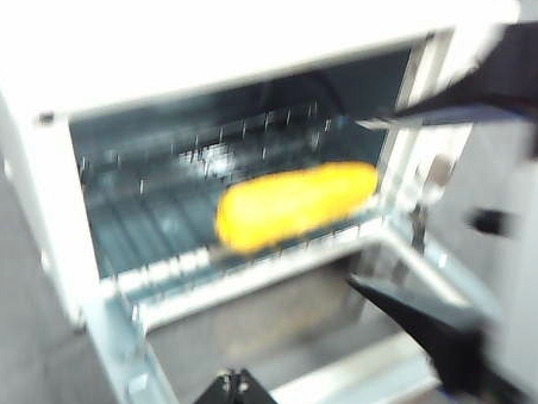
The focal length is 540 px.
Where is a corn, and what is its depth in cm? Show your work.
Position in the image: (264, 211)
Endpoints: (285, 172), (306, 231)
Size in the image = √((306 − 285)² + (231 − 172)²) = 63 px
Actual size ≈ 4.8 cm
Depth = focal length × actual size / size in the image = 540 × 4.8 / 63 = 41.1 cm
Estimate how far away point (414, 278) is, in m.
0.49
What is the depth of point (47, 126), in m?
0.28
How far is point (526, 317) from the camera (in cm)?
17.3
